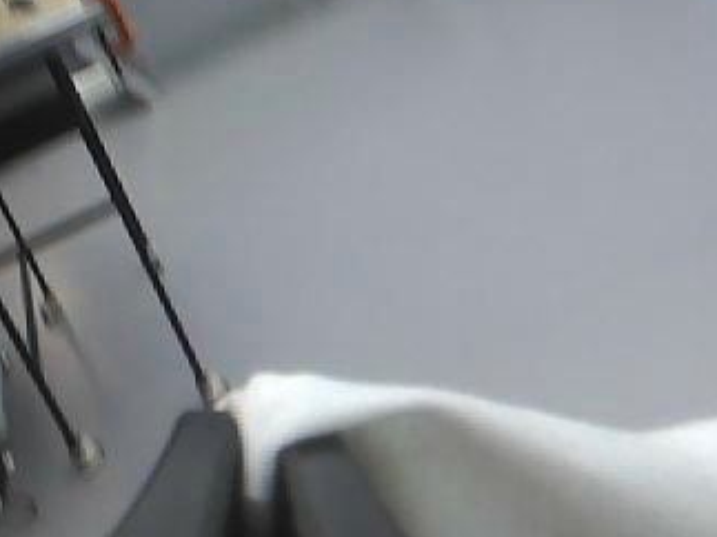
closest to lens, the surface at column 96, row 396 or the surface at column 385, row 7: surface at column 96, row 396
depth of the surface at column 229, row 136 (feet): 13.8
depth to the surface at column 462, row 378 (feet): 8.1
